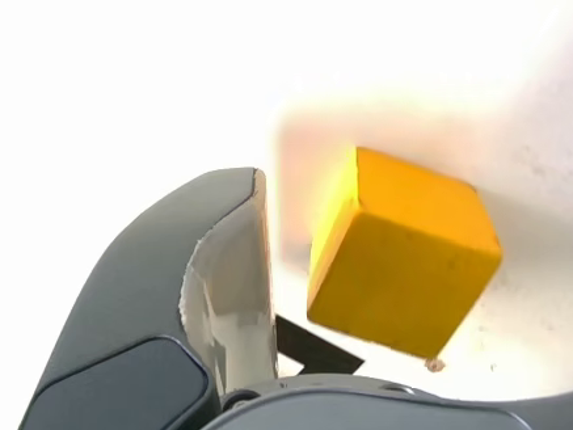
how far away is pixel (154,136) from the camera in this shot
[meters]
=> I'd estimate 0.167 meters.
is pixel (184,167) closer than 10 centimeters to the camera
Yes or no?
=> No
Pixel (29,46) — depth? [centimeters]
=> Approximately 15.6 centimeters.
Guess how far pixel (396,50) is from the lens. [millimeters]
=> The camera is 145 millimeters from pixel (396,50).
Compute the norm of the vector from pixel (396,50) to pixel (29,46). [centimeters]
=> Just about 11.2 centimeters.
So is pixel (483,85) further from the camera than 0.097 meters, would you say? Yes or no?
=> Yes
